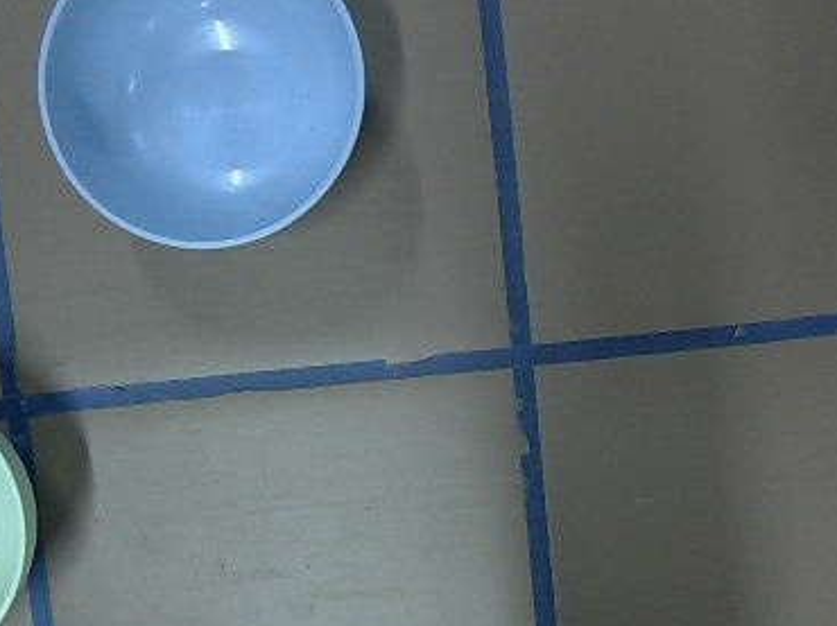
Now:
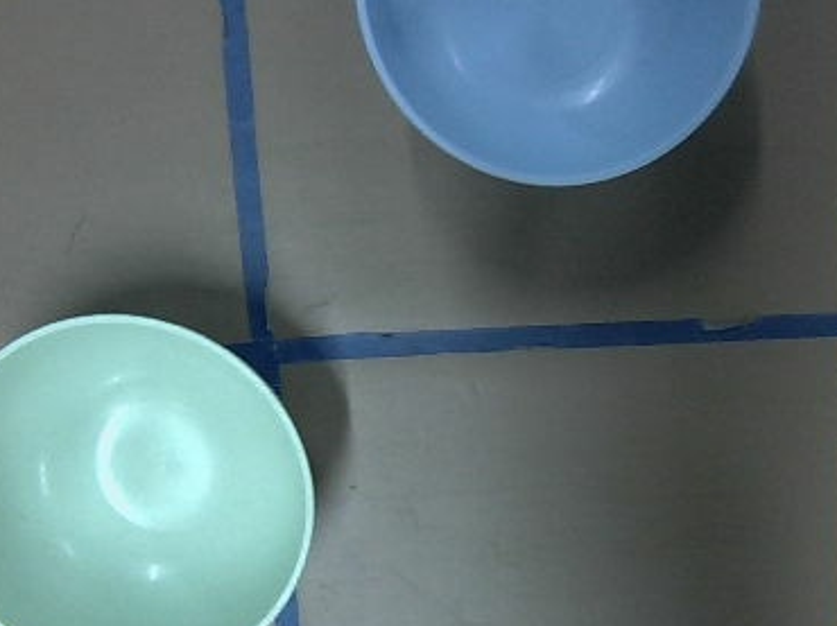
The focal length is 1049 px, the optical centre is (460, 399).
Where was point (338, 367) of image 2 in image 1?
[77, 417]
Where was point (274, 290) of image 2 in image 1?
[21, 354]
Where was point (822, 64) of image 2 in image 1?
[465, 143]
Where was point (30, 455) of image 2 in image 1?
out of view
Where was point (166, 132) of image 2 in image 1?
out of view
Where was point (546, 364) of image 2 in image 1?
[255, 405]
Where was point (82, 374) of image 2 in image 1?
out of view
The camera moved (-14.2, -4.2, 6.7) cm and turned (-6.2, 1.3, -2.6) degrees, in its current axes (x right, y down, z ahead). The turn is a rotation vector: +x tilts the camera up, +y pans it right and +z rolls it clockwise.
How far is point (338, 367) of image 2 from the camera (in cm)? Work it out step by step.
Match in image 1: (77, 417)
Lens distortion: small
Corrected for the turn = (77, 417) rotated by (6.2, -1.3, 2.6) degrees = (50, 285)
Shift in x = 50 - 338 = -288 px
Pixels from centre = 50 - 460 = -410 px
Depth = (focal length * move right - pixels from centre * move ahead) / shift = (1049 * (-14.2) - (-410) * 6.7) / (-288) = (-14895.8 - (-2747)) / (-288) = -12148.8 / (-288) = 42.2 cm
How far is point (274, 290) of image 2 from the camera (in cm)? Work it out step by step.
Match in image 1: (21, 354)
Lens distortion: small
Corrected for the turn = (21, 354) rotated by (6.2, -1.3, 2.6) degrees = (-7, 217)
Shift in x = -7 - 274 = -281 px
Pixels from centre = -7 - 460 = -467 px
Depth = (focal length * move right - pixels from centre * move ahead) / shift = (1049 * (-14.2) - (-467) * 6.7) / (-281) = (-14895.8 - (-3128.9)) / (-281) = -11766.9 / (-281) = 41.9 cm
